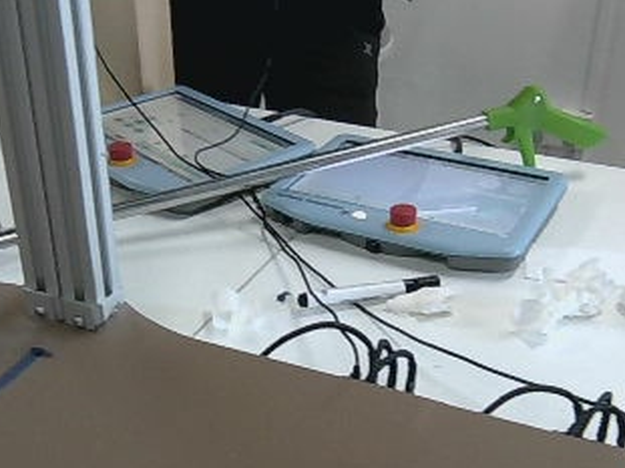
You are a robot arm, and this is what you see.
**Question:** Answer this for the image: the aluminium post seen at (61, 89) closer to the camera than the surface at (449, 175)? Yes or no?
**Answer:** Yes

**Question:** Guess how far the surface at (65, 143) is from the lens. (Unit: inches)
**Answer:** Somewhere near 23.1 in.

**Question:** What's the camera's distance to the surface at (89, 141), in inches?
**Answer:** About 23.4 in.

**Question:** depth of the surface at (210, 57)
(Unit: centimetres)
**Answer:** 160.3 cm or so.

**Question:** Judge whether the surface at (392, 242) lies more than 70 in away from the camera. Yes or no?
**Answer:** No

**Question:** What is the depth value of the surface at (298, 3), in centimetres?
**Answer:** I'd say 156.0 cm.

